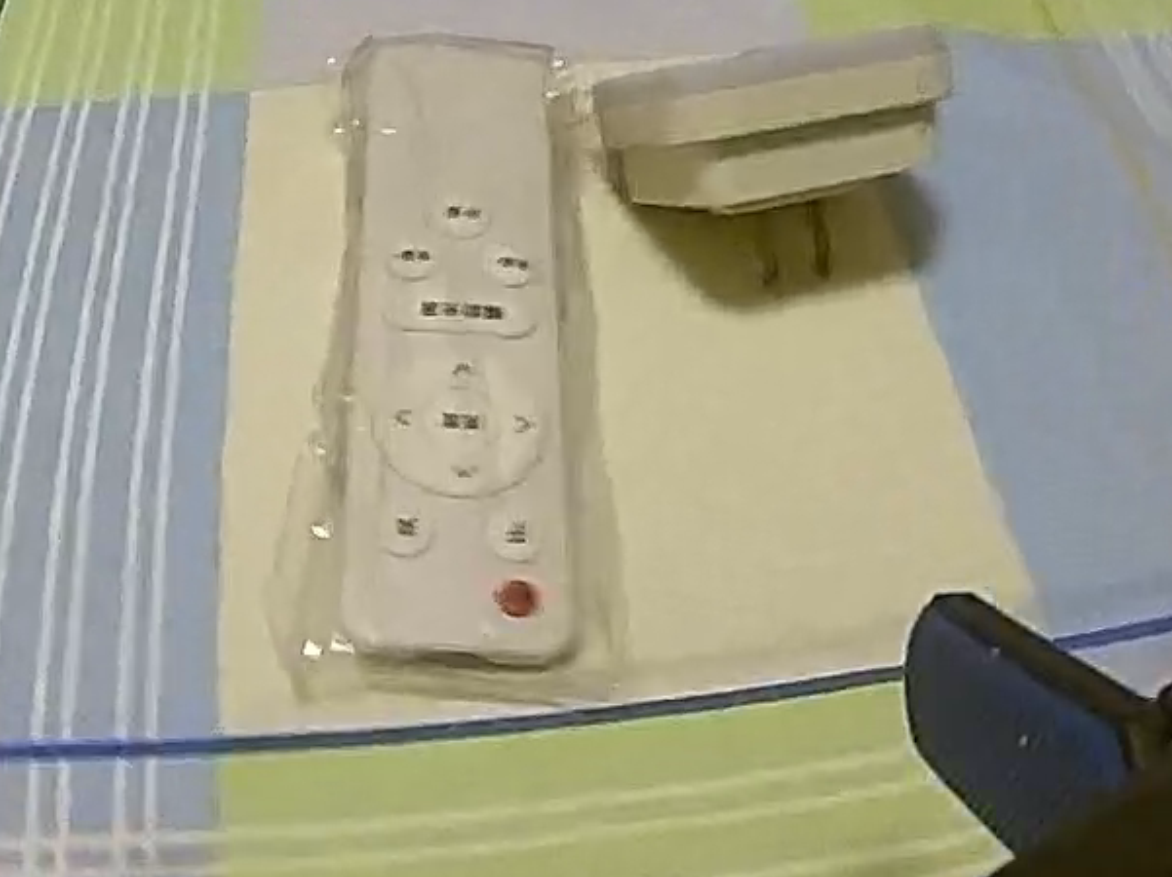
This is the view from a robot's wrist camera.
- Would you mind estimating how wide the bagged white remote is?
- 3.9 cm.
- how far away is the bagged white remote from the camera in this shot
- 24.9 cm.
